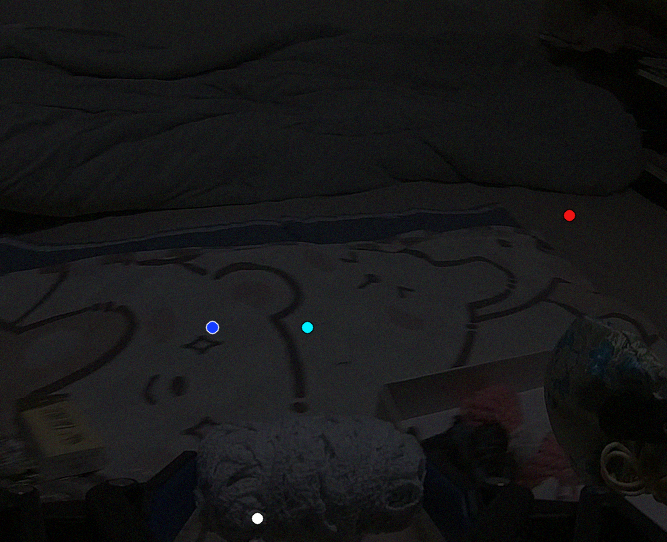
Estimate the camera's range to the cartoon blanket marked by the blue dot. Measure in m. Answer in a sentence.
Seen from the camera, the cartoon blanket marked by the blue dot lies at a depth of 0.440 m.
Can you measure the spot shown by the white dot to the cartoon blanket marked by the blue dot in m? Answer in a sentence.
From the spot shown by the white dot to the cartoon blanket marked by the blue dot it is 0.345 m.
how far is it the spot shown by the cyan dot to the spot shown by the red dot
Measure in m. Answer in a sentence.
The distance from the spot shown by the cyan dot to the spot shown by the red dot is 0.687 m.
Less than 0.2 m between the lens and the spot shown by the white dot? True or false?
True
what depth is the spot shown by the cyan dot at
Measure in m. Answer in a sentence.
In camera coordinates, the spot shown by the cyan dot has a depth of 0.462 m.
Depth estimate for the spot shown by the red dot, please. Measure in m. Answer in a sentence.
Along the camera's viewing axis, the spot shown by the red dot is 0.874 m out.
